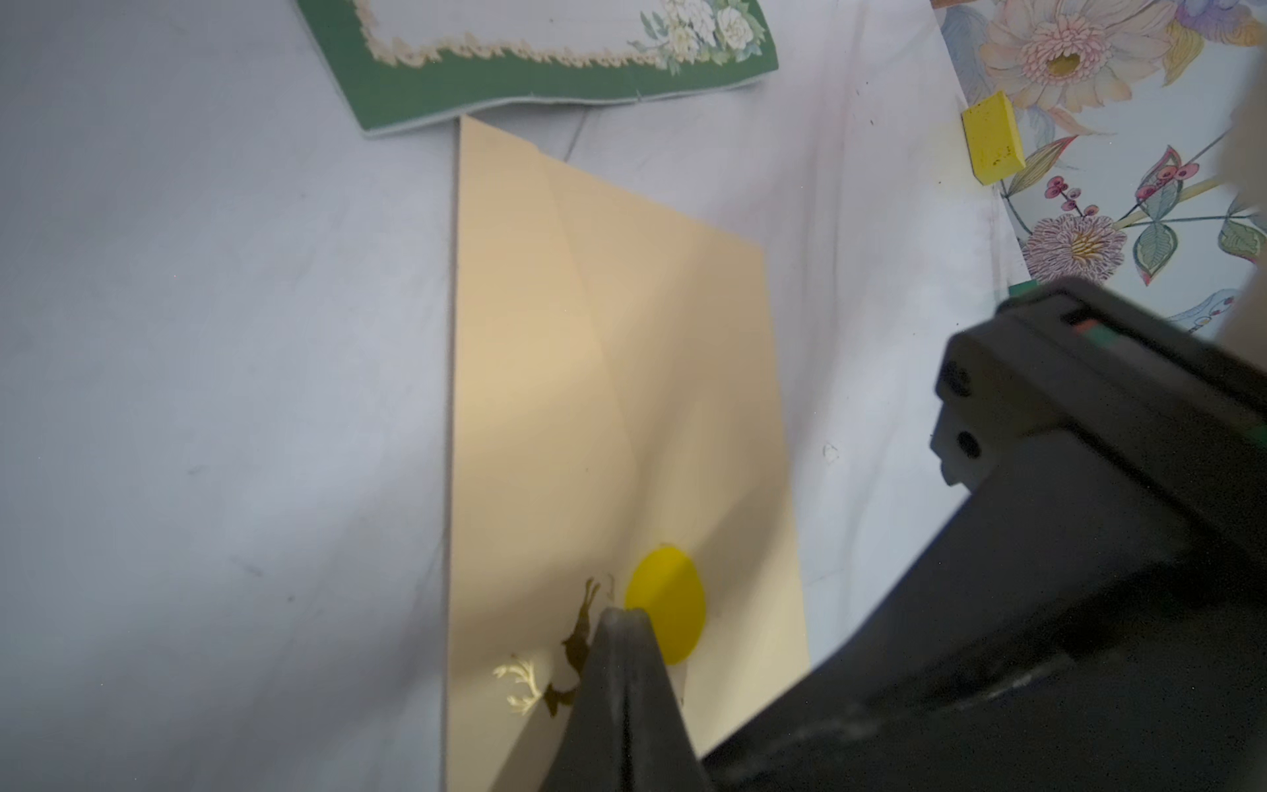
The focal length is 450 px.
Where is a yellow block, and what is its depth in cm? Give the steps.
Position in the image: (992, 140)
Edge pixels: (983, 100), (1003, 179)
Size in pixels = sqrt((1003 - 983)**2 + (179 - 100)**2) = 81 px
True size ~ 6.7 cm
Distance = focal length * true size / size in pixels = 450 * 6.7 / 81 = 37.2 cm
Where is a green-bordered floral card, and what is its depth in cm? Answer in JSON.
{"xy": [550, 62], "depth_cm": 11.4}
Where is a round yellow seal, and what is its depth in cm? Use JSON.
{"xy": [665, 602], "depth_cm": 10.5}
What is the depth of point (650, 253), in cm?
12.2
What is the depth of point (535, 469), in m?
0.091
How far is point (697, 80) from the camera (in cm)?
15.3
